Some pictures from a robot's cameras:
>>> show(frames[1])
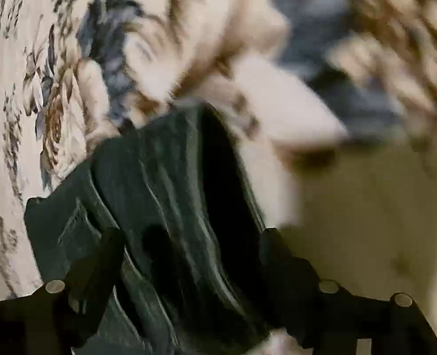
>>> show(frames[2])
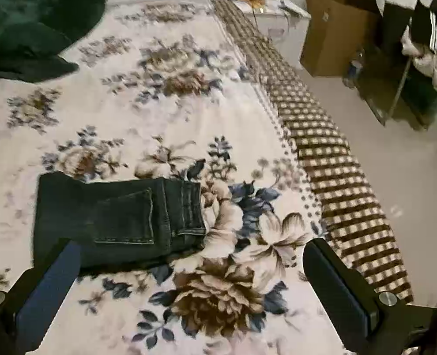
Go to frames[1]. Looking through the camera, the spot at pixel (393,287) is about 114mm away.
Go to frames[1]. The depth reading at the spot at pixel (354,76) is 111mm.
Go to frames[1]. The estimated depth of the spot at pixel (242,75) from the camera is 143mm.
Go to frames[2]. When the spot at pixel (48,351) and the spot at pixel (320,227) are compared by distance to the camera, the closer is the spot at pixel (48,351).
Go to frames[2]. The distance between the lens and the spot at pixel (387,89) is 1507mm.
